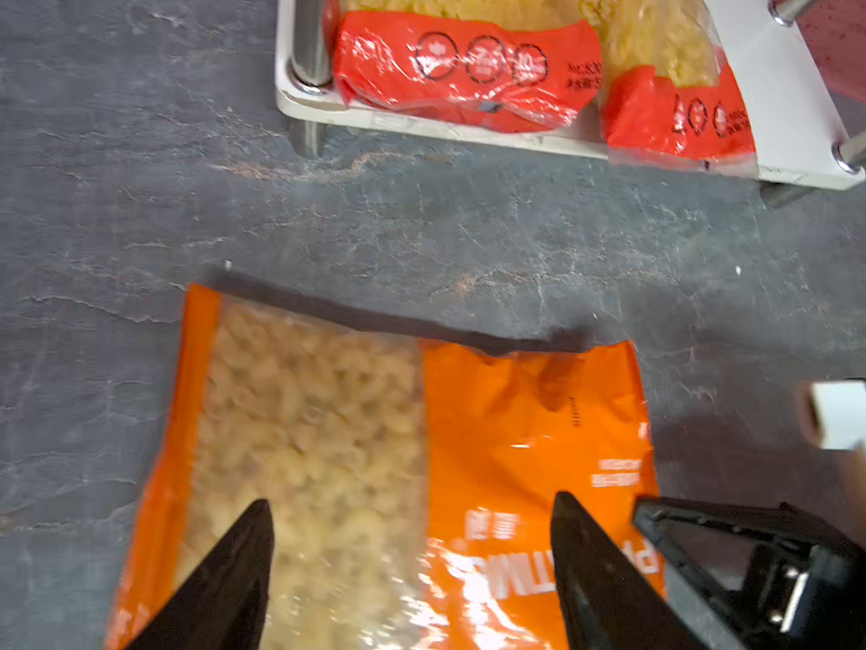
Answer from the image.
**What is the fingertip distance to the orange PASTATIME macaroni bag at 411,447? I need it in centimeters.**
13.6 cm.

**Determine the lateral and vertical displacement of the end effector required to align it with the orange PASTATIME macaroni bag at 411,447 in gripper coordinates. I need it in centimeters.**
Right: 0.2 cm; down: 8.9 cm.

